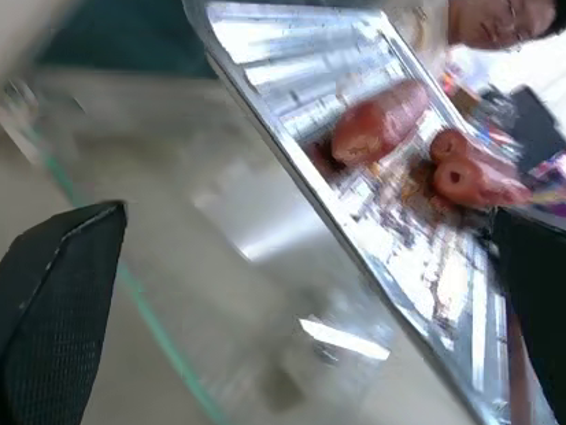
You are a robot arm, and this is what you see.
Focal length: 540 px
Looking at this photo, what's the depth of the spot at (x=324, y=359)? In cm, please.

approx. 26.3 centimeters

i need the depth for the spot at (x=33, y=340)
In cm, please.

approx. 6.4 centimeters

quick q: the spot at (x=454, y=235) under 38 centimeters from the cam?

yes

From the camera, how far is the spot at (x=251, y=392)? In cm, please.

approx. 21.4 centimeters

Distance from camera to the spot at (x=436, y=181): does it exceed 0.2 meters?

yes

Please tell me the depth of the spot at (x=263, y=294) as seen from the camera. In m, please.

approx. 0.255 meters

